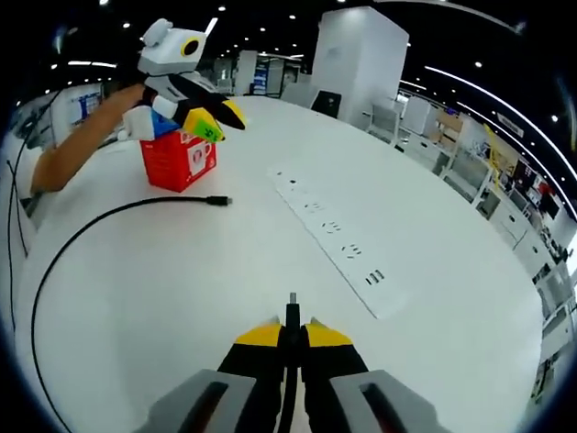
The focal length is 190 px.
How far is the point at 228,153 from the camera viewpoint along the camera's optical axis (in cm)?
37.8

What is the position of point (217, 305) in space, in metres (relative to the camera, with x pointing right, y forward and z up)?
(-0.061, 0.145, -0.075)

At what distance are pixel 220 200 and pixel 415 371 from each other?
0.965ft

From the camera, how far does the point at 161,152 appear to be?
22.1 centimetres

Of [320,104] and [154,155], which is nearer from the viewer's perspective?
[154,155]

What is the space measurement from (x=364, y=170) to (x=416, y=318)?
1.102 ft

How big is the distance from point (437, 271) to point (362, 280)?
0.130 meters

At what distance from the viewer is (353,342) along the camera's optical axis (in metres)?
0.132

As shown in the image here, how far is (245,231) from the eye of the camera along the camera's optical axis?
21.6 cm

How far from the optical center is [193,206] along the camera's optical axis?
0.780 feet

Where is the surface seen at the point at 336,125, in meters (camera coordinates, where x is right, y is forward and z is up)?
(0.207, 0.773, 0.406)

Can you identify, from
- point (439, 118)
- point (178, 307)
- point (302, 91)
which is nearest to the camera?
point (178, 307)

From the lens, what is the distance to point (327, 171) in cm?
36.8

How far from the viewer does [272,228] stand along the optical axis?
22.5 centimetres

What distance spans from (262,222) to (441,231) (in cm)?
31.7

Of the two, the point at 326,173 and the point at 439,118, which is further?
the point at 439,118

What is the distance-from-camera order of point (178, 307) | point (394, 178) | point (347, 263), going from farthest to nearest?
1. point (394, 178)
2. point (347, 263)
3. point (178, 307)

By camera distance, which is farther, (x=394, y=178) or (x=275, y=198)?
(x=394, y=178)

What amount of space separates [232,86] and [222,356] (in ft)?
20.274

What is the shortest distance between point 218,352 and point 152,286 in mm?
90

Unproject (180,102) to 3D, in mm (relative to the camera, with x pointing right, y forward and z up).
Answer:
(-112, 154, 121)

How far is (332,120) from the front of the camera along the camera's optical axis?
0.863 metres

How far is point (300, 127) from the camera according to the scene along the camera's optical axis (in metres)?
0.620
